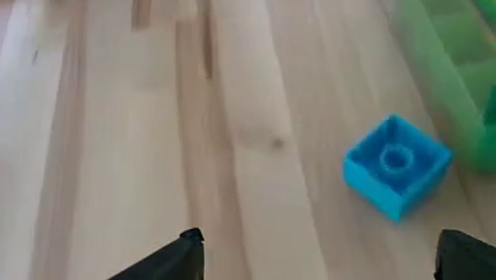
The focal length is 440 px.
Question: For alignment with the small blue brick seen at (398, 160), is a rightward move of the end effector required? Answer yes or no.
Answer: yes

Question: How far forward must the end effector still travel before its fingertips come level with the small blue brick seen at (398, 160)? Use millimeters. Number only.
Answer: 75

